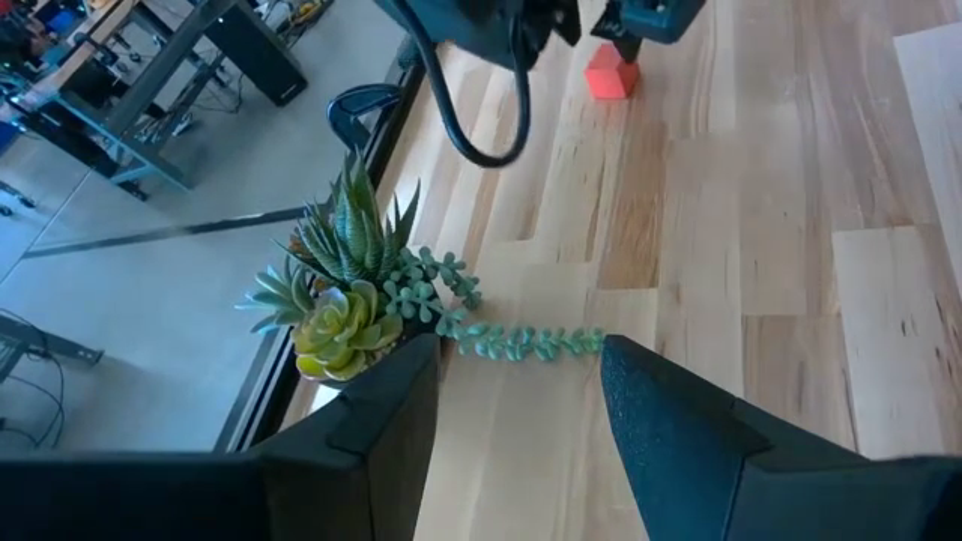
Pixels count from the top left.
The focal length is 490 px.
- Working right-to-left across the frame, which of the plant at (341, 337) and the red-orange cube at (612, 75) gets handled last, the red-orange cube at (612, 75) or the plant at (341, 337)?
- The plant
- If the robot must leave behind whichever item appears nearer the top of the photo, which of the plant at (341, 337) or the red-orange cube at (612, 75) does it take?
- The plant
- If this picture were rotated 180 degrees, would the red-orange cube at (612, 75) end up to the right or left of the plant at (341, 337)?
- Left
